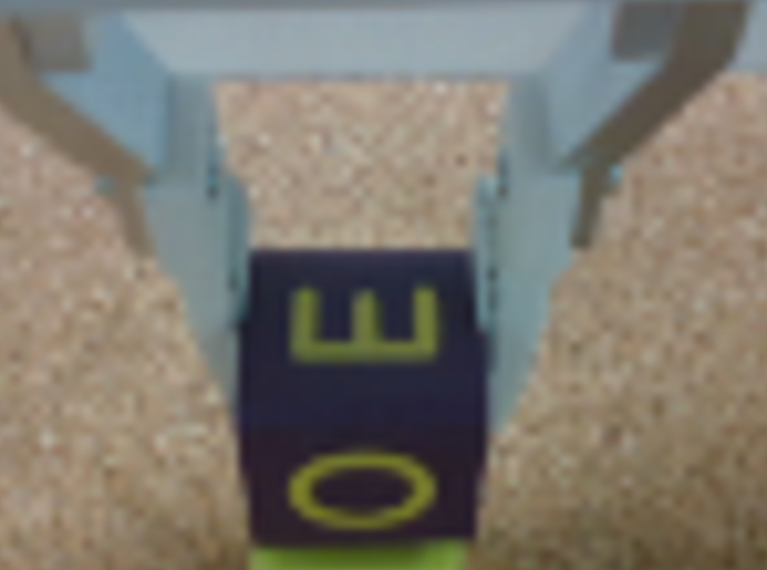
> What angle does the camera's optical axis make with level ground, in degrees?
42
